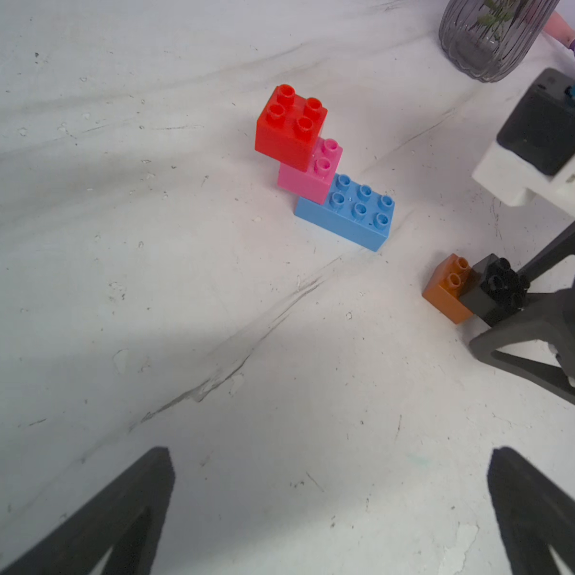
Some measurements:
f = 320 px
**Would the orange brick at pixel (449, 276) be in the half of this photo touching the neighbouring image if the neighbour went on the left?
Options: no | yes**
no

**If the wrist camera were aimed at the orange brick at pixel (449, 276), which way should it pan to aim at the pink square plastic brick at pixel (309, 184), right or left?
Options: right | left**
left

